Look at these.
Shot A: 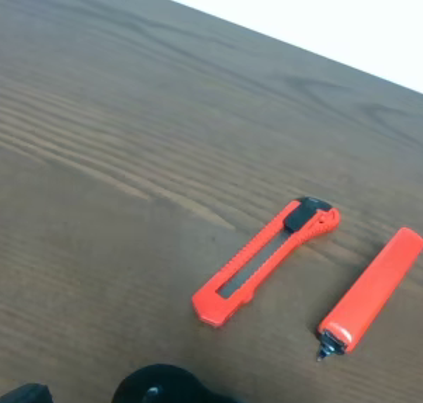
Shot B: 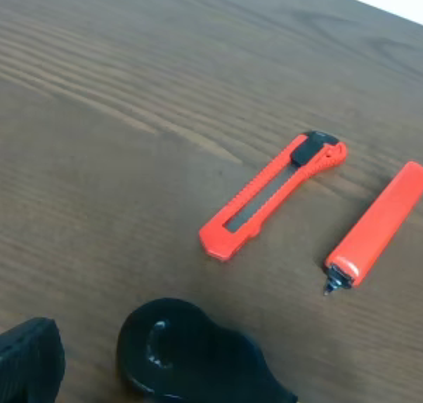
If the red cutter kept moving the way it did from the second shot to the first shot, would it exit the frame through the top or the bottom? the bottom
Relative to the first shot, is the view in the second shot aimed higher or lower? lower
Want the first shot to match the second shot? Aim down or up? down
